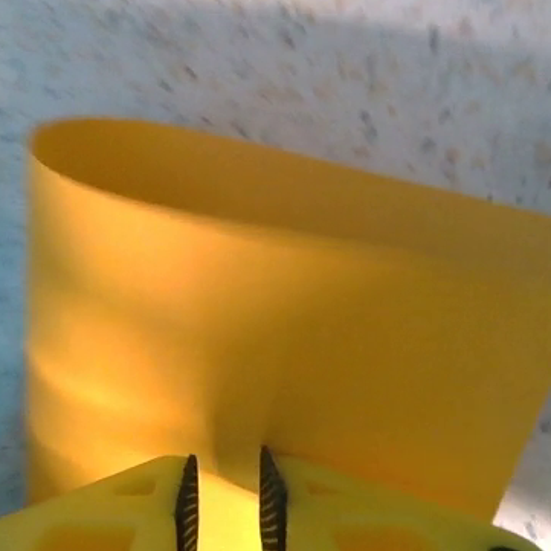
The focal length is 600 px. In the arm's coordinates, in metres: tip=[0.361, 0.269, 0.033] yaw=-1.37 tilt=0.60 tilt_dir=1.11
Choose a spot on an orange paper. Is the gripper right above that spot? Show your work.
Orange paper: at (237, 296)
Going straight down, the gripper lands at: (267, 452)
Error right in the image ≈ -0.004 m
Error up in the image ≈ 0.028 m
Image right, in the arm's axes = (cos(yaw), sin(yaw)) = (cos(-1.37), sin(-1.37)) = (0.199, -0.980)
Image up, in the arm's axes = (-sin(yaw), cos(yaw)) = (0.980, 0.199)
Move = error right × image right + error up × image up = -0.004 × (0.199, -0.980) + 0.028 × (0.980, 0.199) = (0.027, 0.009) m
Goal = tip + move = (0.361, 0.269) + (0.027, 0.009) = (0.388, 0.278) m
Length of the move = √(0.027² + 0.009²) = 0.028 m
Lined up (within 0.02 m)? 0.028 ≥ 0.02, so no
